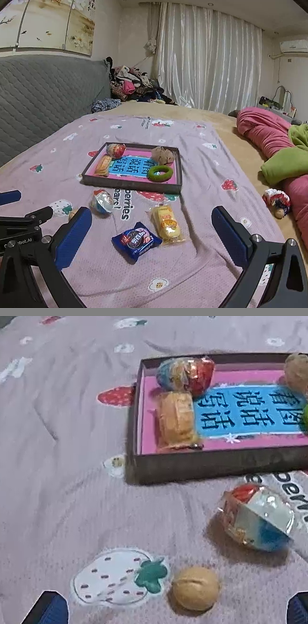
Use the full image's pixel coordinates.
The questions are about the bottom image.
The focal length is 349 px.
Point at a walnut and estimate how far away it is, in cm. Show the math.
Position in the image: (195, 589)
Endpoints: (170, 583), (219, 595)
Span in the image = sqrt((219 - 170)^2 + (595 - 583)^2) = 50 px
Actual span ≈ 3.7 cm
Distance from the camera = focal length * actual span / span in the image = 349 * 3.7 / 50 = 25.8 cm
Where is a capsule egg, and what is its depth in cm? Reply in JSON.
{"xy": [258, 516], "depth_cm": 25.7}
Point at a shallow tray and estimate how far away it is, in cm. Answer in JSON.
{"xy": [262, 459], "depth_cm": 35.2}
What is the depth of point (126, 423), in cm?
42.8
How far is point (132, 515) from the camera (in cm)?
32.2
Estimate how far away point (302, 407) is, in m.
0.437
